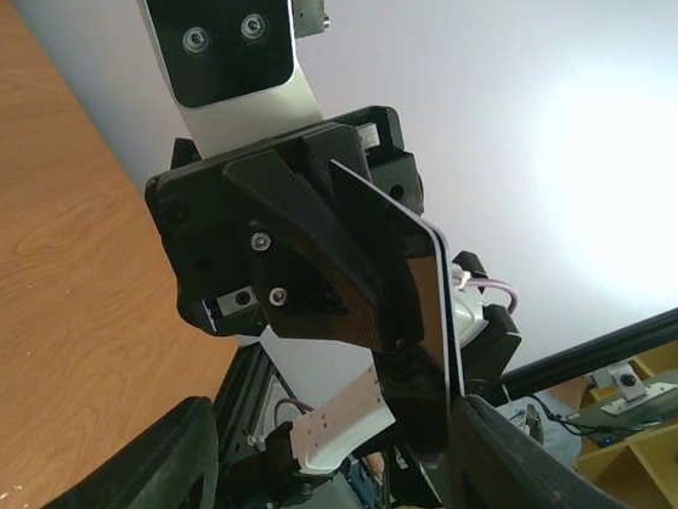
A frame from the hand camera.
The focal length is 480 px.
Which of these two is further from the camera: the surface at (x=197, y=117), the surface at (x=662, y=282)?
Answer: surface at (x=662, y=282)
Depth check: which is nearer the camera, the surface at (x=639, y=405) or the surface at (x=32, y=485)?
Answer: surface at (x=32, y=485)
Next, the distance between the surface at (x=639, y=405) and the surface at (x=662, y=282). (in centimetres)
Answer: 21.7
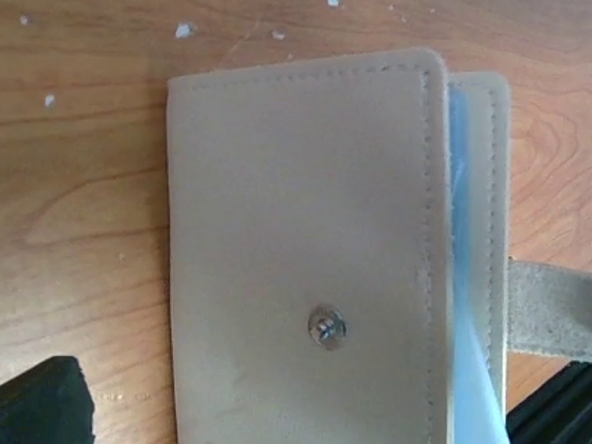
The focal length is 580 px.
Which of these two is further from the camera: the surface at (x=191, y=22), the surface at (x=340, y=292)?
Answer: surface at (x=191, y=22)
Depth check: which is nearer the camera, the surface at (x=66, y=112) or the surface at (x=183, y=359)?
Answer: surface at (x=66, y=112)
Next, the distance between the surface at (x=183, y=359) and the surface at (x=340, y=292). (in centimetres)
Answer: 5.1
